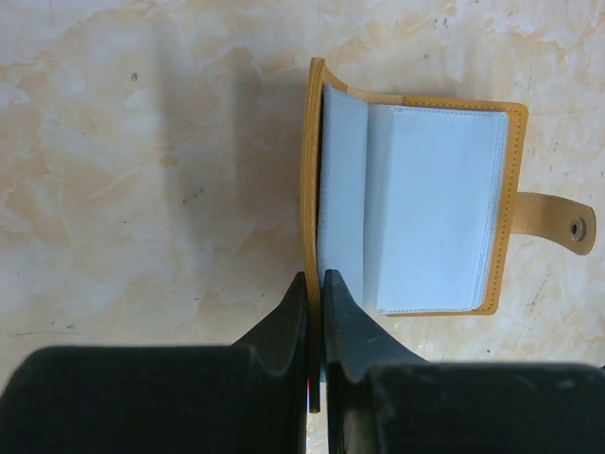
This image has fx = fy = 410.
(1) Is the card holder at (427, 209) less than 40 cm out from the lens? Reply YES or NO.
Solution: YES
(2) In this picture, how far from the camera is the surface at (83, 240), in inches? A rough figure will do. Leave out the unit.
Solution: 6
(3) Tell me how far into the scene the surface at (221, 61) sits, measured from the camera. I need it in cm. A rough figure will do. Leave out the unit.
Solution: 15
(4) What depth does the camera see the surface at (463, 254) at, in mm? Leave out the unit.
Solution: 185
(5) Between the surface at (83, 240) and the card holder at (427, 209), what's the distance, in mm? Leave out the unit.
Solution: 135
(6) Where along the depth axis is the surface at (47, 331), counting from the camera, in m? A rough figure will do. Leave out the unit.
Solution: 0.14
